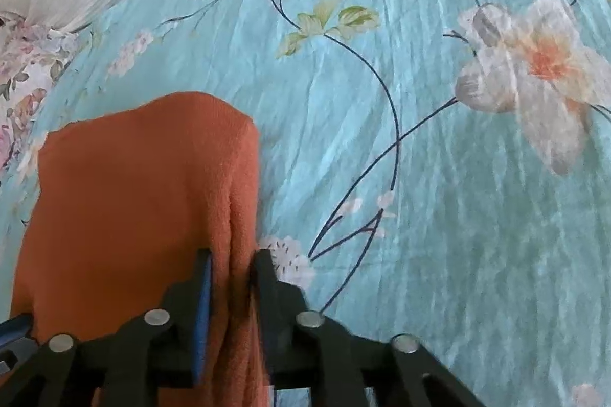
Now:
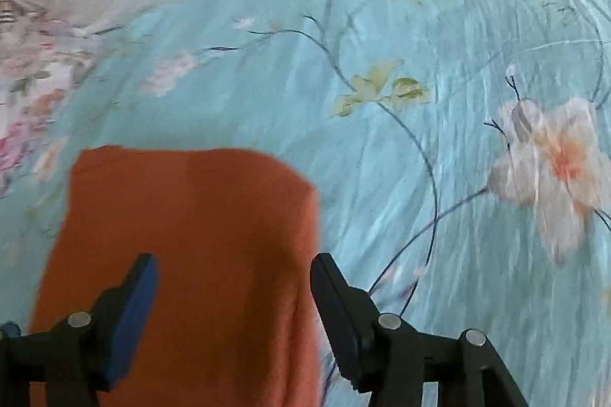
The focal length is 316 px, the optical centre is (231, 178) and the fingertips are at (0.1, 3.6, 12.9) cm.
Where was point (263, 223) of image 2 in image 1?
[197, 161]
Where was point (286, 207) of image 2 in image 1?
[220, 141]
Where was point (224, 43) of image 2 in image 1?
[179, 13]
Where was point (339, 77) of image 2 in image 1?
[284, 20]
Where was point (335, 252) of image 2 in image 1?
[282, 192]
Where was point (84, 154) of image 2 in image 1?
[50, 136]
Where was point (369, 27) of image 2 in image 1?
out of view
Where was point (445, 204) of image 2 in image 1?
[408, 122]
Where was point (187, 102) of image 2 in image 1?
[146, 75]
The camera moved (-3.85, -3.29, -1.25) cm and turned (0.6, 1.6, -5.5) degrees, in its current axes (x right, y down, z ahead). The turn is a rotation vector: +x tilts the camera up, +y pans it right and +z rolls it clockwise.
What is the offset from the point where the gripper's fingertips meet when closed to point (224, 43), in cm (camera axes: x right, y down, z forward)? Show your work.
Same point in image 1: (179, 13)
Lens distortion: too large to triangulate
Depth by eye ≈ 31.0 cm
Right of the camera ≈ -0.7 cm
Down from the camera ≈ -14.2 cm
Offset = (right, down, depth) - fingertips = (-0.7, -14.2, 31.0) - (0.1, 3.6, 12.9) = (-0.8, -17.8, 18.1) cm
Would closing now pinch that exact spot? no
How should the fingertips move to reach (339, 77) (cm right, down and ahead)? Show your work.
Same point in image 1: (284, 20)
Lens distortion: large, but it mostly cancels out here
Corrected for the turn = (284, 20) rotated by (-0.6, -1.6, 5.5) degrees = (289, 30)
Disparity in x = 289 - 339 = -50 px
Pixels from centre = 289 - 231 = 58 px
Depth = (focal length × move right - pixels from centre × move ahead) / disparity = (316 × (-3.85) - 58 × (-1.25)) / (-50) = (-1216.6 - (-72.5)) / (-50) = -1144.1 / (-50) = 22.9 cm
Right of the camera ≈ 8.5 cm
Down from the camera ≈ -8.0 cm
Offset = (right, down, depth) - fingertips = (8.5, -8.0, 22.9) - (0.1, 3.6, 12.9) = (8.4, -11.6, 10.0) cm
Would closing now pinch that exact spot? no
